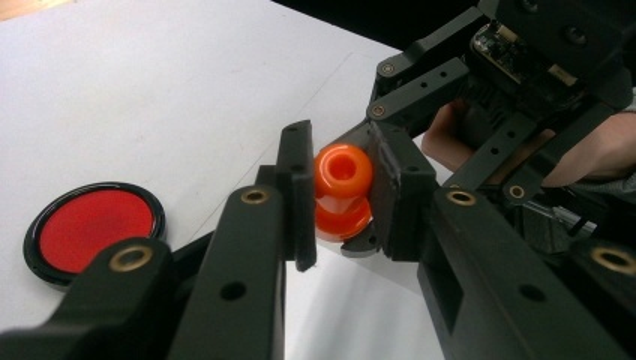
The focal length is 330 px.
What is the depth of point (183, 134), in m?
0.263
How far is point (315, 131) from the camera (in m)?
0.300
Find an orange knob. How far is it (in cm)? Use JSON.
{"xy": [342, 171], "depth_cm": 10.5}
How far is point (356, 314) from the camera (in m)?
0.195
